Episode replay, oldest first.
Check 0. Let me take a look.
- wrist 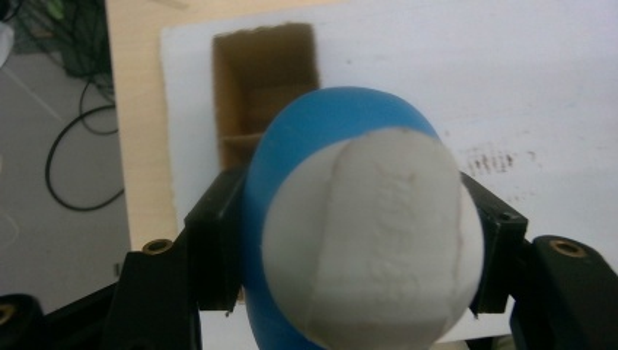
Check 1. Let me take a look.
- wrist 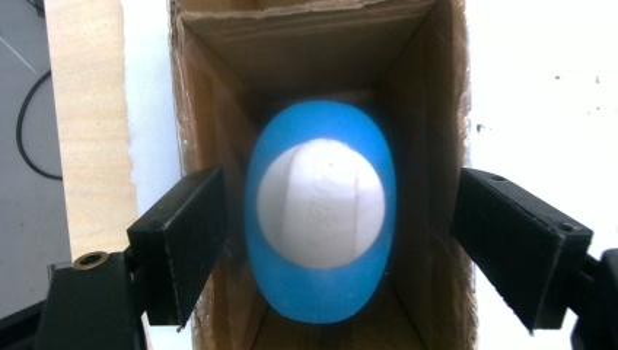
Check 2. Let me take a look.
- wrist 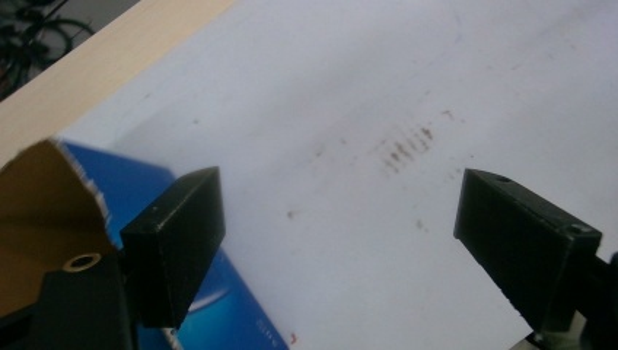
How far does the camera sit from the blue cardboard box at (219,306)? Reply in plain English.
From the look of it, the blue cardboard box at (219,306) is 28.8 centimetres from the camera.

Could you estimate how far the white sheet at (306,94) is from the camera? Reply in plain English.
The depth of the white sheet at (306,94) is 36.9 centimetres.

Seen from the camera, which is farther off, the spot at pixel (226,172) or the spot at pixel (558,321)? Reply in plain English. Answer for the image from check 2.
For the spot at pixel (226,172) versus the spot at pixel (558,321), the deeper object is the spot at pixel (226,172).

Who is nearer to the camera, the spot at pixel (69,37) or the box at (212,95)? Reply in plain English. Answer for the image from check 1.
Between the spot at pixel (69,37) and the box at (212,95), the one more in the foreground is the box at (212,95).

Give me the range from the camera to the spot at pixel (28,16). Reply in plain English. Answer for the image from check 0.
The distance between the lens and the spot at pixel (28,16) is 119.2 centimetres.

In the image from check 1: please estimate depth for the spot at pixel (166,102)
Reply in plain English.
Looking through the camera, the spot at pixel (166,102) is about 28.1 centimetres away.

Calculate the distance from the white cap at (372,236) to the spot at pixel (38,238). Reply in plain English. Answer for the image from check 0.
Going straight from the white cap at (372,236) to the spot at pixel (38,238) covers 152.7 centimetres.

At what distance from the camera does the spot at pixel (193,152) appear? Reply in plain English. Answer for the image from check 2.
From the lens, the spot at pixel (193,152) is about 37.0 centimetres away.

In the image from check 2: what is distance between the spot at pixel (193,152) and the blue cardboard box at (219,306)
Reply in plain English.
The distance from the spot at pixel (193,152) to the blue cardboard box at (219,306) is 17.7 centimetres.

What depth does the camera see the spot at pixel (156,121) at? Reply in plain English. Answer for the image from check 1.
The spot at pixel (156,121) has a depth from the camera of 28.2 centimetres.

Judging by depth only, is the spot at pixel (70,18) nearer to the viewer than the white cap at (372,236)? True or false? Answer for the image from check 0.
false

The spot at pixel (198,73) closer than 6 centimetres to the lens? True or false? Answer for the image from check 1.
false

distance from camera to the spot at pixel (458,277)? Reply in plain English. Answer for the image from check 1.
In camera coordinates, the spot at pixel (458,277) has a depth of 11.1 centimetres.

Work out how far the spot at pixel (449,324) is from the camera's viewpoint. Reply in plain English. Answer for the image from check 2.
The spot at pixel (449,324) sits 33.7 centimetres from the camera.

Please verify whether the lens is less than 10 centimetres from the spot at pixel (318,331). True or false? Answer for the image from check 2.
false

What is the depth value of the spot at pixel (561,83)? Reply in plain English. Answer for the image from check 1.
The estimated depth of the spot at pixel (561,83) from the camera is 26.1 centimetres.

